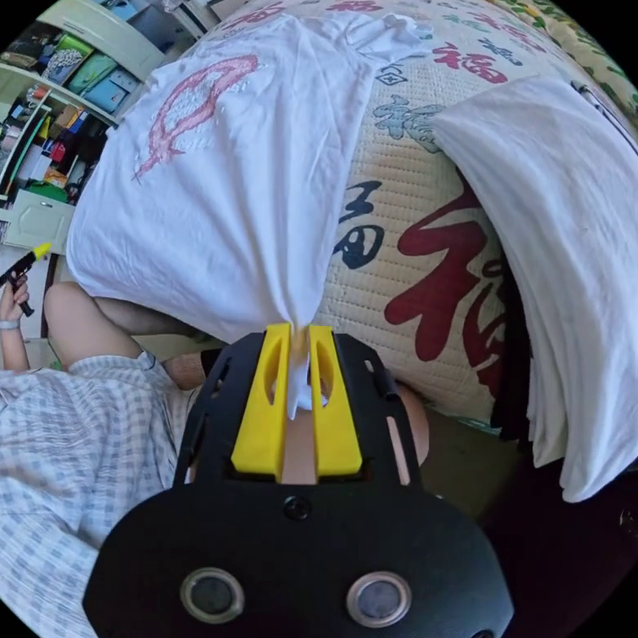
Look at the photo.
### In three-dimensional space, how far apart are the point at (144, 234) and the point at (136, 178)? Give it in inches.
roughly 5.7 in

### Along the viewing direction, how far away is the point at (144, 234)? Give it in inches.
roughly 10.1 in

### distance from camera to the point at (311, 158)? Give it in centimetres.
roughly 20.6 cm

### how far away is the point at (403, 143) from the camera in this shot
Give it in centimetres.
roughly 18.7 cm

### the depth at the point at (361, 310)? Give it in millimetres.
roughly 193 mm

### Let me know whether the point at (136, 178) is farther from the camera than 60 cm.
no

